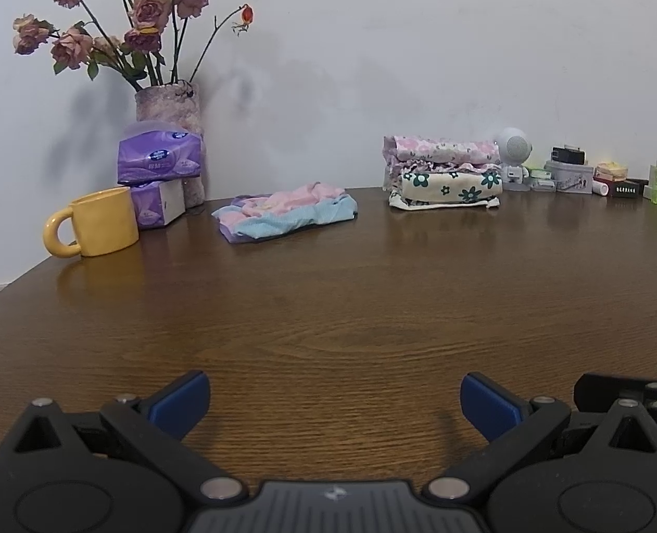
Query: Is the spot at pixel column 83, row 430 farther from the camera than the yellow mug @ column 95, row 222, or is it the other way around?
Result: the yellow mug @ column 95, row 222
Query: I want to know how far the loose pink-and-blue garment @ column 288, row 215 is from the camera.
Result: approximately 48.7 cm
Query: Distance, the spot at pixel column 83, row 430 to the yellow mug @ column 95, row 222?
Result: approximately 45.4 cm
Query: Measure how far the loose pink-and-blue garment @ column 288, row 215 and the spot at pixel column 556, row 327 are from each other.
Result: approximately 34.7 cm
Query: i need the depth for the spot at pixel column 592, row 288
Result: approximately 28.1 cm
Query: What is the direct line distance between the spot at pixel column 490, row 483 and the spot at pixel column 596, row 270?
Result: approximately 35.3 cm
